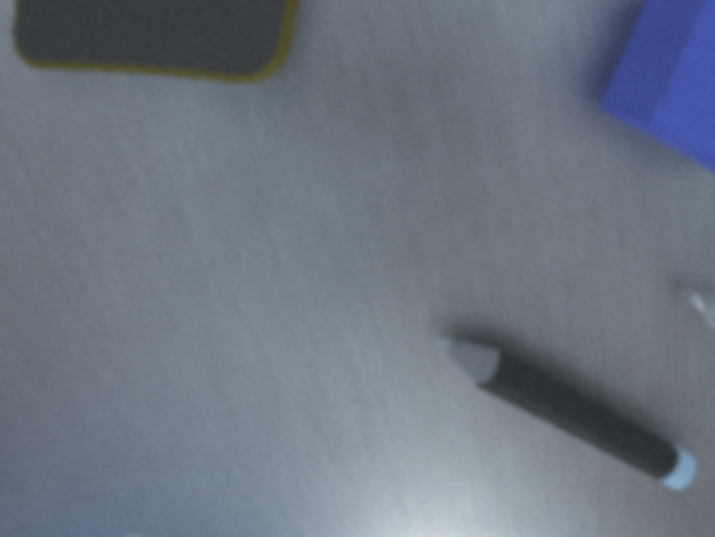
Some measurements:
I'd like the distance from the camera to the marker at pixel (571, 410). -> Its depth is about 16.0 centimetres.
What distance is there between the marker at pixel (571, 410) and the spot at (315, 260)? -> Looks like 7.9 centimetres.
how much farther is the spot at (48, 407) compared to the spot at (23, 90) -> About 3.2 centimetres further away.
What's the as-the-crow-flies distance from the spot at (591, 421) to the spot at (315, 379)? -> About 7.7 centimetres apart.
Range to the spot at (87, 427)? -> It's 17.8 centimetres away.
